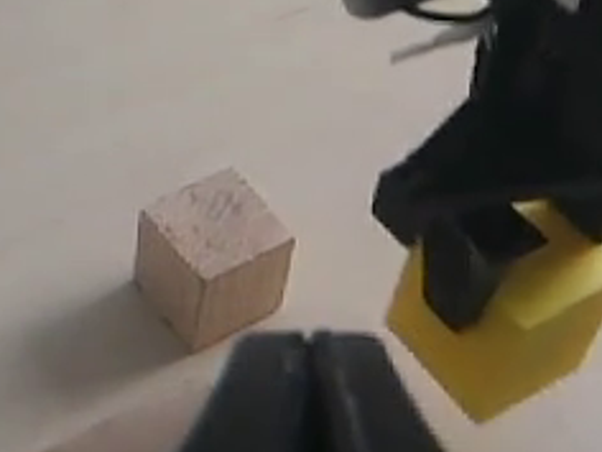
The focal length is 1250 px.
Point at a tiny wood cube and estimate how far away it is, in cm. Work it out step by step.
Location: (212, 248)
Opposite edges: (146, 293), (281, 222)
Span in pixels = sqrt((281 - 146)**2 + (293 - 222)**2) = 153 px
Actual span ~ 7.0 cm
Distance from the camera = focal length * actual span / span in pixels = 1250 * 7.0 / 153 = 57.2 cm
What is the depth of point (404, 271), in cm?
47.7
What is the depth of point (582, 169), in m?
0.426
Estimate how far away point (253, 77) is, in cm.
69.5
